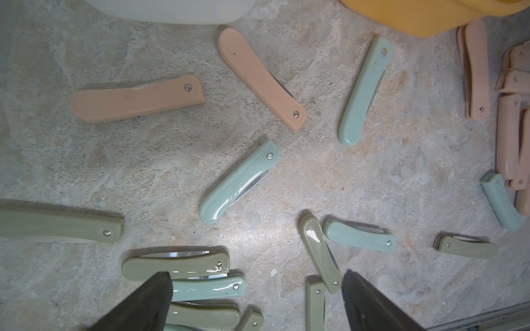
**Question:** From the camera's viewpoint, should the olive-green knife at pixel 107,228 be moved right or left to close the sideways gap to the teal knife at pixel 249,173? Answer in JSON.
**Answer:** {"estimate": "right"}

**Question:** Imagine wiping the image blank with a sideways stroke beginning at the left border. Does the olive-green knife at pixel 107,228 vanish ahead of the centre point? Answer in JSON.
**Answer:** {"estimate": "yes"}

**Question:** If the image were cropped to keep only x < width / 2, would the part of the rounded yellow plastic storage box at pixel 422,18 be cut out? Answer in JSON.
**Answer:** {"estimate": "yes"}

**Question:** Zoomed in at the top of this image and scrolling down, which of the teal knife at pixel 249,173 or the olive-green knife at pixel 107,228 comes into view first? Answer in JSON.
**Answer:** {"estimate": "the teal knife"}

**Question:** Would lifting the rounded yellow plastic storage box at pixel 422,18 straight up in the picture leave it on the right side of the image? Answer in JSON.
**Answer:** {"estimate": "yes"}

